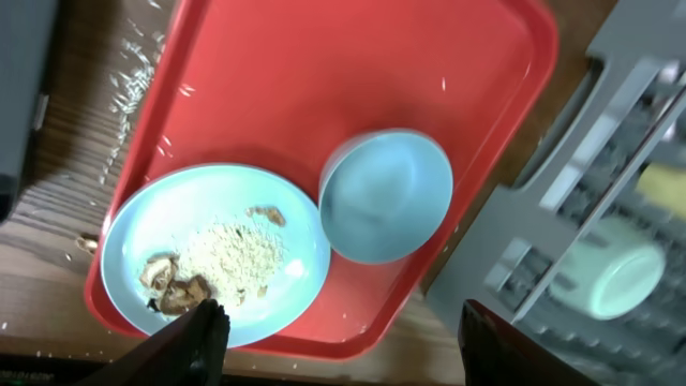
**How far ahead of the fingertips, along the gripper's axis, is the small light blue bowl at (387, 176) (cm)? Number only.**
23.4

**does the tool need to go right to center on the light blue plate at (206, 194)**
no

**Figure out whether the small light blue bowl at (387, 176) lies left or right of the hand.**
right

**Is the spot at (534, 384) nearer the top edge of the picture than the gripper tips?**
no

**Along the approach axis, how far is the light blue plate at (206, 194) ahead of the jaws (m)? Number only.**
0.184

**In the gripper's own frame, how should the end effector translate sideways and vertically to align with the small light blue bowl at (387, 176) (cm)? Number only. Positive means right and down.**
4.2, 5.9

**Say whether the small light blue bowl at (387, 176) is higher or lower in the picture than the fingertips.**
higher

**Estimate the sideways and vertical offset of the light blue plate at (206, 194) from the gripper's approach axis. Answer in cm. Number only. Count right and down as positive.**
-11.2, 5.4

